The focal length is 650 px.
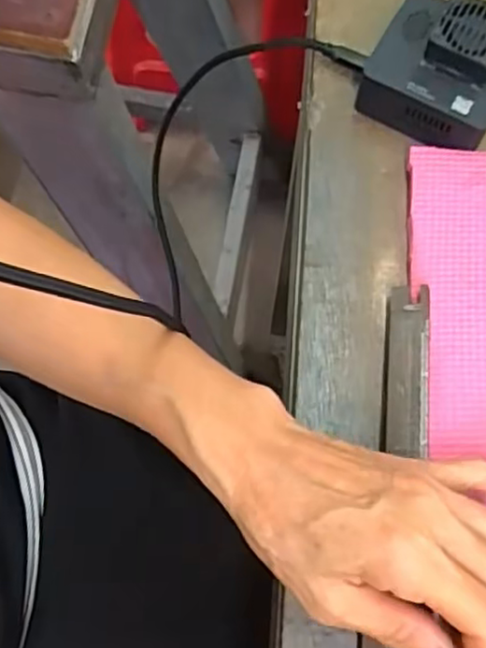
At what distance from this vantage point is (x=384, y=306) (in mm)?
355

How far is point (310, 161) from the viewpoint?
38.8 centimetres

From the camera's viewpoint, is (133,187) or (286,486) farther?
(133,187)

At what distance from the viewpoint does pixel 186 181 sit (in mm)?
1172

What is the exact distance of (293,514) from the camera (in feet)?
0.834

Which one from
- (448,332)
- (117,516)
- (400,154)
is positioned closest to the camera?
(448,332)

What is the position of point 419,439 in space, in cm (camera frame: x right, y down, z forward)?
(8.6, 5.6, 30.9)

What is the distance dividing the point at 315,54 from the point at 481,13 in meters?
0.096

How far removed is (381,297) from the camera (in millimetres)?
357

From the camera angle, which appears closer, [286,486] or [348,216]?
[286,486]

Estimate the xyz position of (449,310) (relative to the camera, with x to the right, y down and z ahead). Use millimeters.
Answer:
(111, -6, 344)

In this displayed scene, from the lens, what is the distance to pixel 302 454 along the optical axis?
10.65 inches

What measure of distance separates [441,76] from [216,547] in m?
0.412

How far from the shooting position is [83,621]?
0.532m

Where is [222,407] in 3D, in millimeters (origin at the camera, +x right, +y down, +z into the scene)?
(-8, 38, 285)

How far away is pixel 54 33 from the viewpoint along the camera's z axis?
1.477 feet

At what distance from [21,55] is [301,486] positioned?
377mm

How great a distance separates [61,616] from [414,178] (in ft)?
1.443

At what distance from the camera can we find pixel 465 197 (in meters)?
0.361

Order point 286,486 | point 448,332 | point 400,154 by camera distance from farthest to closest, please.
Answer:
point 400,154, point 448,332, point 286,486

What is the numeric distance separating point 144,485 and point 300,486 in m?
0.348

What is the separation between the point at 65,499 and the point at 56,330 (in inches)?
11.94
